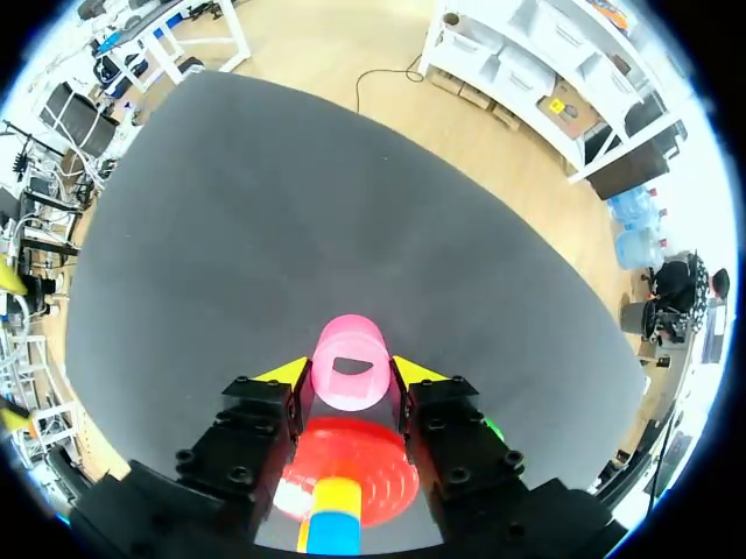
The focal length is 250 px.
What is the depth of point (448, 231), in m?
0.22
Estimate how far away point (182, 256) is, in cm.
20.8
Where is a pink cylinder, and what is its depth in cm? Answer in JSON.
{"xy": [335, 389], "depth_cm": 10.5}
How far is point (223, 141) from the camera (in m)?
0.22
